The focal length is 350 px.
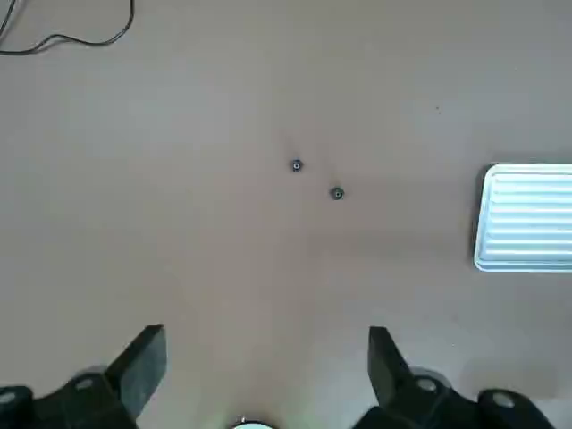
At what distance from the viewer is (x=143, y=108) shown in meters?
0.581

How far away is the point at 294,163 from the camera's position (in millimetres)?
601

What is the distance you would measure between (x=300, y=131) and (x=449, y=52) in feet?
0.910

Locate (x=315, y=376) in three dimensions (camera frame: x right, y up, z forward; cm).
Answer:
(5.5, -31.5, 69.1)

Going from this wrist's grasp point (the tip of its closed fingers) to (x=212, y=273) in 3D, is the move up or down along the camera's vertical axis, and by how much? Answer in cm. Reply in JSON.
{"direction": "down", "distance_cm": 4.9}

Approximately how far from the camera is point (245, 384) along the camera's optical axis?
2.274 ft

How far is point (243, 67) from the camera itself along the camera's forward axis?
0.570 m

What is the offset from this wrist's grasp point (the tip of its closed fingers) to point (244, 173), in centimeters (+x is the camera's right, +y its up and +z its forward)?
(-6.7, 13.0, 45.0)

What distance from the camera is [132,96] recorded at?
1.889 feet

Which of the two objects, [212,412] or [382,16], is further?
[212,412]

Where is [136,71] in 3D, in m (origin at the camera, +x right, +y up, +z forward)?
(-0.250, 0.244, 0.568)

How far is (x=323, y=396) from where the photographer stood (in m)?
0.702

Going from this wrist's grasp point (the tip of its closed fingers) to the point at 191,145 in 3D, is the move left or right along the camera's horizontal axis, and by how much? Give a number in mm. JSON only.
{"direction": "left", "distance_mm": 156}

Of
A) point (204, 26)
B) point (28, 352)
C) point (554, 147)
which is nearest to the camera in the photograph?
point (204, 26)

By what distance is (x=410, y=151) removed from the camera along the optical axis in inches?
23.72

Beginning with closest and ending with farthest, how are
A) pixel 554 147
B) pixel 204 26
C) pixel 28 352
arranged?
pixel 204 26
pixel 554 147
pixel 28 352

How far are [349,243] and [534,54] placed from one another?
0.440 m

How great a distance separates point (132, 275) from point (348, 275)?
15.77 inches

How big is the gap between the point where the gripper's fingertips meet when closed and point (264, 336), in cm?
54.6

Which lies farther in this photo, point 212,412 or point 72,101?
point 212,412

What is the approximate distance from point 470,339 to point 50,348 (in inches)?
32.42

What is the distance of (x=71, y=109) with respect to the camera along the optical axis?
22.78 inches

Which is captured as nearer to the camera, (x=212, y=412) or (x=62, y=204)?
(x=62, y=204)

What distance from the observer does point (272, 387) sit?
2.281 feet

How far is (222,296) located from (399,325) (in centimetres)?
34.4

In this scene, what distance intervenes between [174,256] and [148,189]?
0.418 ft

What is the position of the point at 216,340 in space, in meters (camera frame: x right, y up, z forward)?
(-0.137, -0.236, 0.672)
